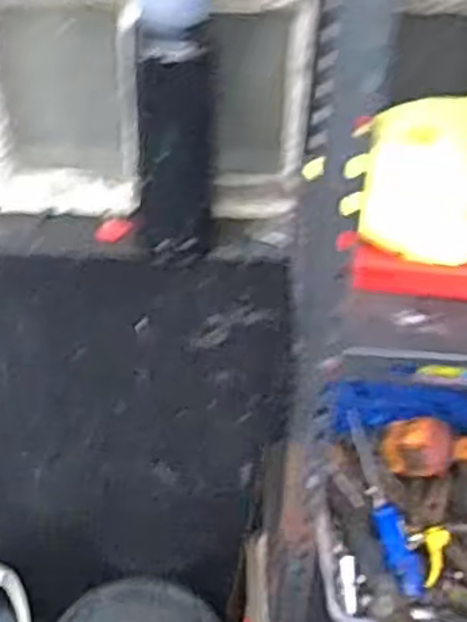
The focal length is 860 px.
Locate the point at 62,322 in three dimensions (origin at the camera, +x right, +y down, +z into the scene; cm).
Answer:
(-19.9, 1.4, 99.4)

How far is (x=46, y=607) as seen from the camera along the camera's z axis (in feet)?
4.04

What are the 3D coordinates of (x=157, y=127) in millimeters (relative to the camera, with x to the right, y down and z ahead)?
(-71, -169, 813)

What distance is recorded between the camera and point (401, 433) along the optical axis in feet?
3.04

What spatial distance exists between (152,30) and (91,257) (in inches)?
9.85

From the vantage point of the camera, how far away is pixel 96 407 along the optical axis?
1.08 metres

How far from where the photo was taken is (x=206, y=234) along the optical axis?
0.94 m

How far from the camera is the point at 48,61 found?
88.6 cm

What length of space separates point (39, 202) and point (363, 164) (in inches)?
15.48

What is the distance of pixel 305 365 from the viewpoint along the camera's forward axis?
627mm

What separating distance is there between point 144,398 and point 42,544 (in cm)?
33.9

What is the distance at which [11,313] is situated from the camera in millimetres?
987

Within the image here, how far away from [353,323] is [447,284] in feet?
0.39

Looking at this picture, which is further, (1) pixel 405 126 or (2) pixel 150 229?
(2) pixel 150 229

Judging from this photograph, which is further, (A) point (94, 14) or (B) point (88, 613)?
(B) point (88, 613)

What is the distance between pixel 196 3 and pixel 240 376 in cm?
43.9

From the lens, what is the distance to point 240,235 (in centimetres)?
92.8

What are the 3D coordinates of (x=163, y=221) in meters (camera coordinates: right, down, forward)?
(-0.072, -0.090, 0.878)

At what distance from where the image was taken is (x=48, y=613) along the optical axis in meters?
1.23

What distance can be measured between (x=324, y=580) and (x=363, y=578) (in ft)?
0.25

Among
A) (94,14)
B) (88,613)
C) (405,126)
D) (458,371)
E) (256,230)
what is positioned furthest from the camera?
(88,613)

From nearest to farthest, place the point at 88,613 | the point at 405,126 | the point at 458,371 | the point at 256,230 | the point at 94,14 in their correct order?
the point at 458,371, the point at 405,126, the point at 94,14, the point at 256,230, the point at 88,613

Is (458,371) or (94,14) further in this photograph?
(94,14)
